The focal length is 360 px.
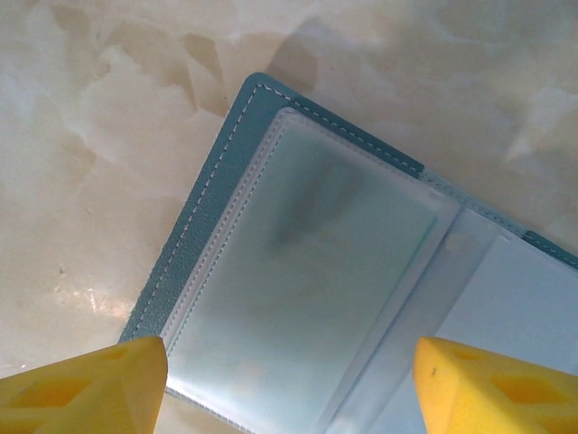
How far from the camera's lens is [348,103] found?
4.26 inches

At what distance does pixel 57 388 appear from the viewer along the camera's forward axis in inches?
2.78

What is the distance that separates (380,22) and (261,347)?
0.10 metres

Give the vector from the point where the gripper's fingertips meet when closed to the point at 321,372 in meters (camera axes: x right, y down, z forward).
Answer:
(0.010, 0.013, 0.020)

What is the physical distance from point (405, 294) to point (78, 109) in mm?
113

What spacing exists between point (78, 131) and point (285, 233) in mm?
69

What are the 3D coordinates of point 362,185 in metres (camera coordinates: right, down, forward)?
(0.021, -0.010, 0.104)

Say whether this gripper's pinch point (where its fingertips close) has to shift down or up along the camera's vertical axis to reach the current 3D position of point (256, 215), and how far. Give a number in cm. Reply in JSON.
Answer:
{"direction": "up", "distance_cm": 3.7}

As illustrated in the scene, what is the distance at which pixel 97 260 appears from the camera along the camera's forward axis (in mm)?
112

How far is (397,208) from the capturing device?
0.11 meters

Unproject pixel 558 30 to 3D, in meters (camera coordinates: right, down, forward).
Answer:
(0.083, -0.059, 0.108)

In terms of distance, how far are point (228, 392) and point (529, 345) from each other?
0.10 metres

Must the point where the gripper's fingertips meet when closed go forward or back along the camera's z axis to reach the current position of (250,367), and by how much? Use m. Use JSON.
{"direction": "forward", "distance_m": 0.017}

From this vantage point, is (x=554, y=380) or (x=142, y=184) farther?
(x=142, y=184)

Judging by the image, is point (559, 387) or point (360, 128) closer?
point (559, 387)

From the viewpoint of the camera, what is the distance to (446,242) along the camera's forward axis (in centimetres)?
10.9

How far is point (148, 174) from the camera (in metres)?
0.11

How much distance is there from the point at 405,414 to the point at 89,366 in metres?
0.10

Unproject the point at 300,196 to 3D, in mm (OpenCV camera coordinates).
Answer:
(3, -7, 104)

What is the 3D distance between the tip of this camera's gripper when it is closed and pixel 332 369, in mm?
27

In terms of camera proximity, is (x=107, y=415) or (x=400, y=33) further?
(x=400, y=33)

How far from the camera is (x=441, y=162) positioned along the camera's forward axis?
0.11 meters

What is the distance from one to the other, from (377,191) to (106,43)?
8.9 cm

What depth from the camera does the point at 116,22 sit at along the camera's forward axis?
10.0 centimetres

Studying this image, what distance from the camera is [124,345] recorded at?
0.275 ft
